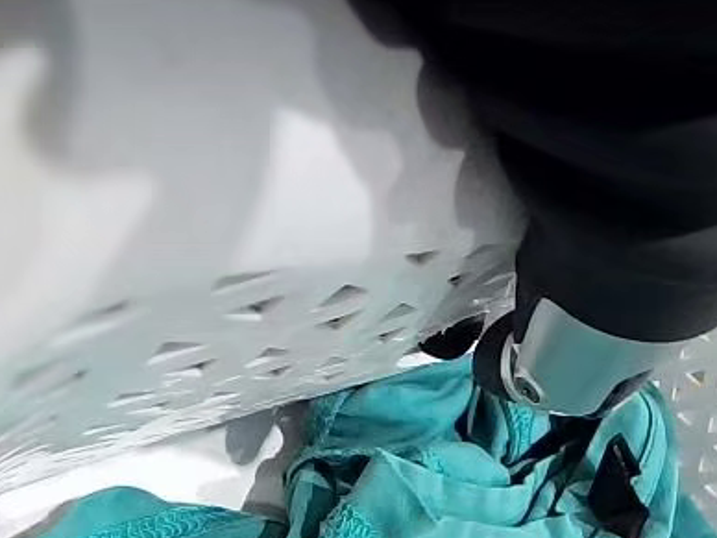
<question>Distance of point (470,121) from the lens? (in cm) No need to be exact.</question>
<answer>~7 centimeters</answer>
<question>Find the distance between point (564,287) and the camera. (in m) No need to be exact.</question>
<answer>~0.07 meters</answer>
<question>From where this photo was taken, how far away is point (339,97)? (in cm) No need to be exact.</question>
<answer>~6 centimeters</answer>
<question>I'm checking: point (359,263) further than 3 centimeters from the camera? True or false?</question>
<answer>True</answer>
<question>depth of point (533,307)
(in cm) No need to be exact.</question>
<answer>~7 centimeters</answer>
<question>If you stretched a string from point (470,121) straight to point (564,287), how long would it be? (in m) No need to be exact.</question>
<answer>~0.02 meters</answer>
